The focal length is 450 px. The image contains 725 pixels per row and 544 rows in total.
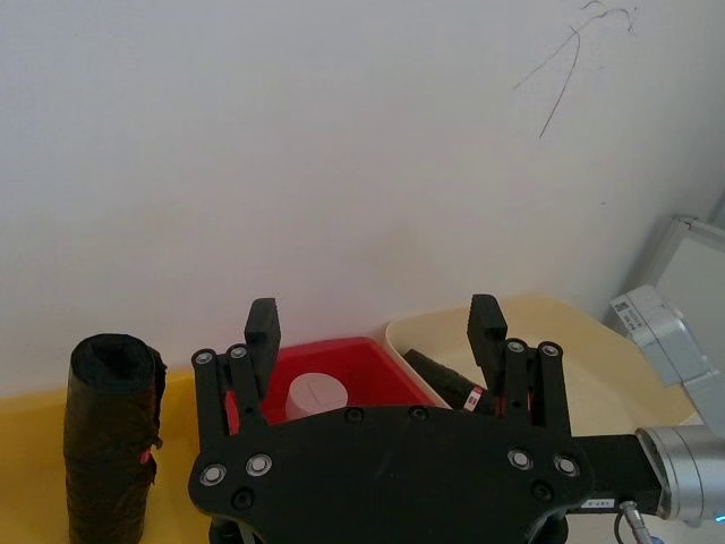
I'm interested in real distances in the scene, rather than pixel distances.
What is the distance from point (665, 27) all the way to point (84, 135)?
0.632 m

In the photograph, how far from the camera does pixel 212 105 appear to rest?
0.293 metres

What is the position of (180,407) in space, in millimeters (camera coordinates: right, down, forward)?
(-154, 114, 377)

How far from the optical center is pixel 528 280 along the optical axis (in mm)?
667

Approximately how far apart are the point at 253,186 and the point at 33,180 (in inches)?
5.37

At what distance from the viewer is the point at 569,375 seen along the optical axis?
669 mm

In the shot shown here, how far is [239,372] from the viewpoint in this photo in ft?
0.475

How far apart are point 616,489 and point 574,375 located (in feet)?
1.413

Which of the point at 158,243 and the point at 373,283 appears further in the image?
the point at 373,283

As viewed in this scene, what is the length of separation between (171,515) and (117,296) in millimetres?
172

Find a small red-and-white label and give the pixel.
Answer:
[474,399]

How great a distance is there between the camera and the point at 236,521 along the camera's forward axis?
9.4cm

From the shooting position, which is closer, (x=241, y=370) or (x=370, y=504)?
(x=370, y=504)

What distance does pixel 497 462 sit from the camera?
100mm

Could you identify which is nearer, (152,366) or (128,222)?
(152,366)

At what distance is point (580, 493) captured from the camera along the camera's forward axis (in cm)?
9.5

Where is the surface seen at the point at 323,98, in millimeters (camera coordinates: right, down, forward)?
(-29, -133, 338)

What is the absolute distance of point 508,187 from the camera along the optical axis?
52.6cm
